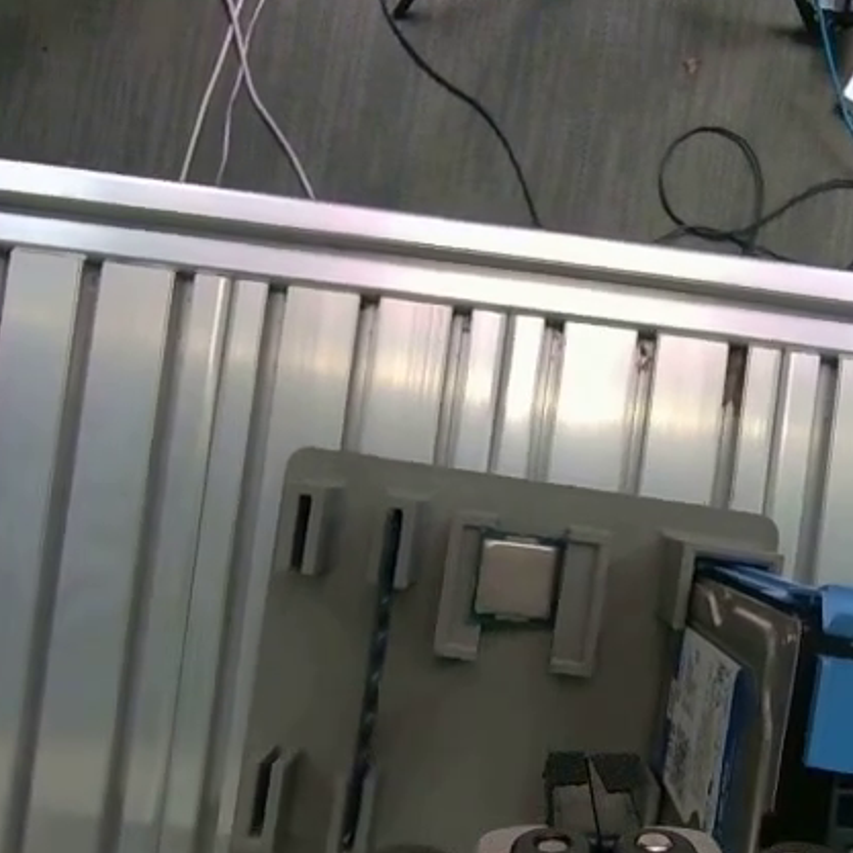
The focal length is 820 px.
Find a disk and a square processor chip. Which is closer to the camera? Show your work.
Disk: at (725, 719), depth ≈ 23.6 cm
Square processor chip: at (516, 579), depth ≈ 32.9 cm
Depths: 23.6 < 32.9
Answer: disk
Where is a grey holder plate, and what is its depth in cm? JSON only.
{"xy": [346, 696], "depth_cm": 33.4}
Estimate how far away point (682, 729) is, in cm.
29.1
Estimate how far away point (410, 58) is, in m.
1.202
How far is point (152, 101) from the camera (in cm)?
119.9
